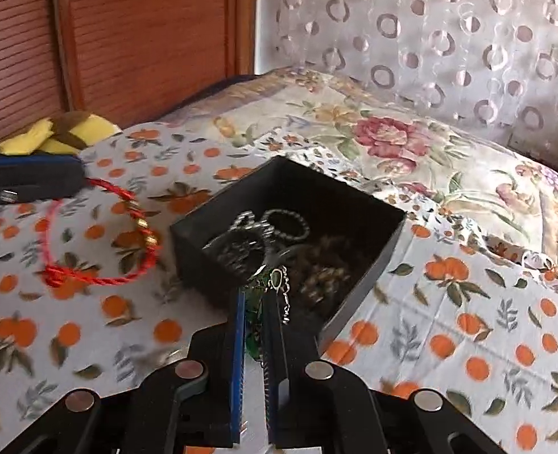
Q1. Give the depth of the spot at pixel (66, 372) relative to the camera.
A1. 19.6 centimetres.

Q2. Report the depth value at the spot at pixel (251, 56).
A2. 224.2 centimetres.

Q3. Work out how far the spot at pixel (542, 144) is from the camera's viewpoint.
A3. 156.7 centimetres.

